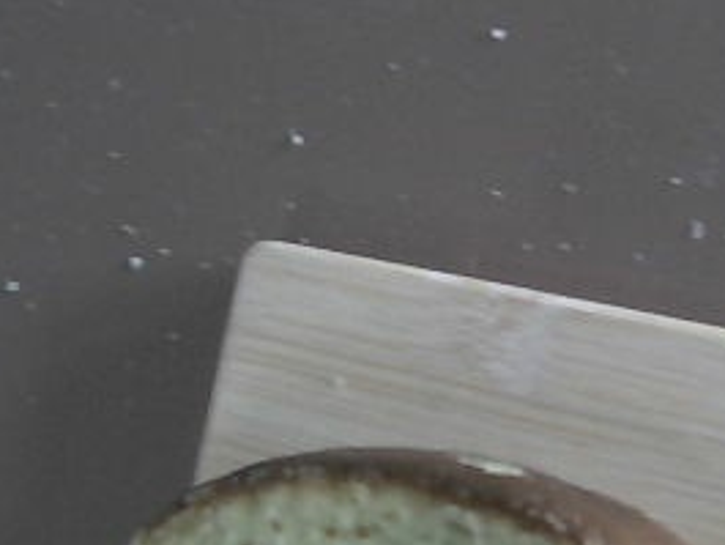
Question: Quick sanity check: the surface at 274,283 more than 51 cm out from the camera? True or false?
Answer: false

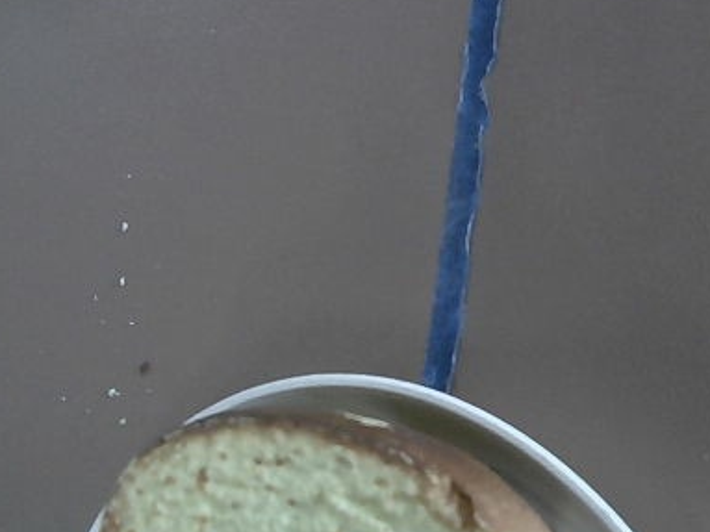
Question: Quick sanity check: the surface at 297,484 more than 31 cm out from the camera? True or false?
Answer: false

